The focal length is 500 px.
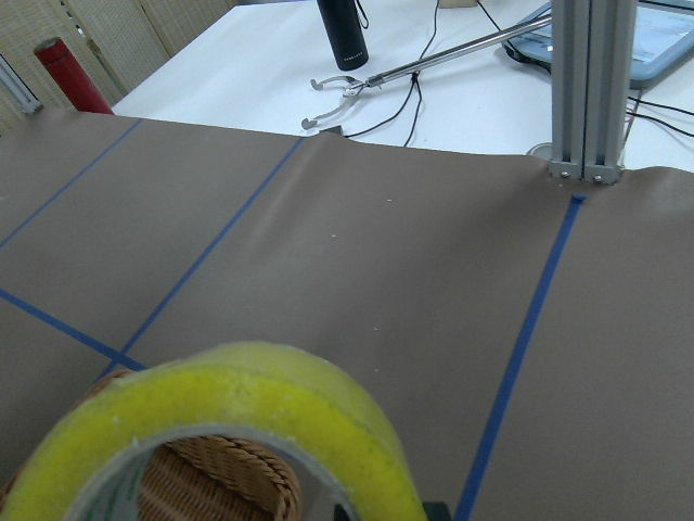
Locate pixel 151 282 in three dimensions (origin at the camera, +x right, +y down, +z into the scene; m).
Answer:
(-0.247, 0.030, 0.632)

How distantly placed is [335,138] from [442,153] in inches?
6.73

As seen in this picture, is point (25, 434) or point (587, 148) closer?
point (587, 148)

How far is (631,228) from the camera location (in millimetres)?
476

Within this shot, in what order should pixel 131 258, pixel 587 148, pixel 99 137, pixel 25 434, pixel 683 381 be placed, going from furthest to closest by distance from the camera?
1. pixel 99 137
2. pixel 131 258
3. pixel 25 434
4. pixel 587 148
5. pixel 683 381

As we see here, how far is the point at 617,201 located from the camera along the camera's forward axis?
19.71 inches

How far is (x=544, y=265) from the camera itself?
47.8cm

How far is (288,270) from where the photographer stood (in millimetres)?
574

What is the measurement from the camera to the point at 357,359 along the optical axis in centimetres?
46.9

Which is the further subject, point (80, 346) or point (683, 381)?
point (80, 346)

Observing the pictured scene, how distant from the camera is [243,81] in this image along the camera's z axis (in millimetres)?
1178

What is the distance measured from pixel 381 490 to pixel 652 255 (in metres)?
0.44

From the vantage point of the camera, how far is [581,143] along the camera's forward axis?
49.6cm

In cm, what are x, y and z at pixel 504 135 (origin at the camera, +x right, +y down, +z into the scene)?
(24.6, -19.3, 78.1)

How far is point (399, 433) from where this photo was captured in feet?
1.35

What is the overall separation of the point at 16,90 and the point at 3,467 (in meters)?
0.92

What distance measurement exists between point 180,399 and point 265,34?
4.554 ft

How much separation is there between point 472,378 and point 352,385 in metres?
0.33

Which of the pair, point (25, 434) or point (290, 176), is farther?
point (290, 176)

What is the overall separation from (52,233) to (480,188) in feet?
2.14

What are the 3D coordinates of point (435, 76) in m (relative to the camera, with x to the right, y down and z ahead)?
(0.167, -0.346, 0.949)

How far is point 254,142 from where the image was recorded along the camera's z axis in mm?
785

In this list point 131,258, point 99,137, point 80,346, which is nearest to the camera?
point 80,346
